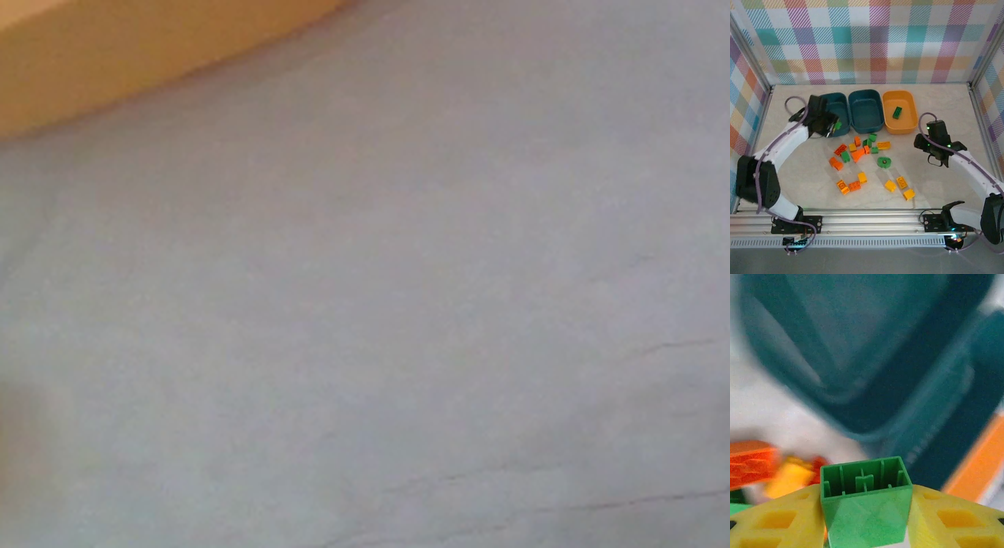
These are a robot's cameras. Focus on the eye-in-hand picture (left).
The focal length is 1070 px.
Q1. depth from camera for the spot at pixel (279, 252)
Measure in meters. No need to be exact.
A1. approximately 0.22 meters

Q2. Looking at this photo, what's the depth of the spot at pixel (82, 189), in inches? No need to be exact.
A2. approximately 10 inches

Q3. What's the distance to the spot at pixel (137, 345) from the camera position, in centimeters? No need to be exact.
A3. approximately 23 centimeters

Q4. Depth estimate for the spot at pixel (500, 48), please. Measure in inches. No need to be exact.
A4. approximately 8 inches

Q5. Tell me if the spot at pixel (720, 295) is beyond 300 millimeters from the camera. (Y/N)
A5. N

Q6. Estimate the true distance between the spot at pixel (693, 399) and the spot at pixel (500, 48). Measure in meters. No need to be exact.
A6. approximately 0.08 meters

